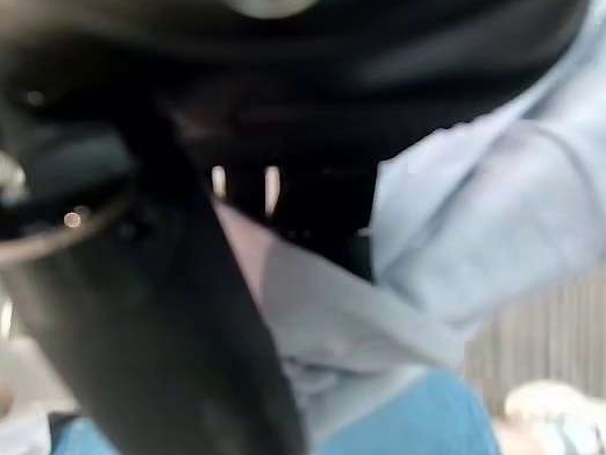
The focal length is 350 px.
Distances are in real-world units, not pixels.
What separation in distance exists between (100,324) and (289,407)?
0.04 m

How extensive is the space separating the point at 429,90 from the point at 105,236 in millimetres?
63

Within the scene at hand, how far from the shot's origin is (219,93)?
0.207 feet

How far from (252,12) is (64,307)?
0.06m

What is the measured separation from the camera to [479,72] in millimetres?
65

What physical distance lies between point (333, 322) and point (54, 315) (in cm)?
6.7

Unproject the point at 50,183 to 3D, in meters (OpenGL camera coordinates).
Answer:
(-0.043, 0.007, -0.059)

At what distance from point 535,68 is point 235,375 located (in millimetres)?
82

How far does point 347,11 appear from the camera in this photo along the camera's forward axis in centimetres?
5.1

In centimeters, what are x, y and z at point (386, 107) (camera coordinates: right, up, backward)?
(1.6, 2.3, -6.9)

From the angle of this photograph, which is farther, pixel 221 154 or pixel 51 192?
pixel 221 154

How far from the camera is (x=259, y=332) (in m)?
0.07

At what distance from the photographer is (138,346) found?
0.205 ft

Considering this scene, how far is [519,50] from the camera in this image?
2.49 inches

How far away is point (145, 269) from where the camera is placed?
6.1 cm

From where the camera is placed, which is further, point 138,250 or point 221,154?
point 221,154

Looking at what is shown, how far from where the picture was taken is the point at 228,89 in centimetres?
6.2

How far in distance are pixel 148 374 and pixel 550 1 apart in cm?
9.3

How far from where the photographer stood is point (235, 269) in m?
0.07

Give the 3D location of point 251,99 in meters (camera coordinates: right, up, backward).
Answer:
(-0.009, 0.023, -0.065)
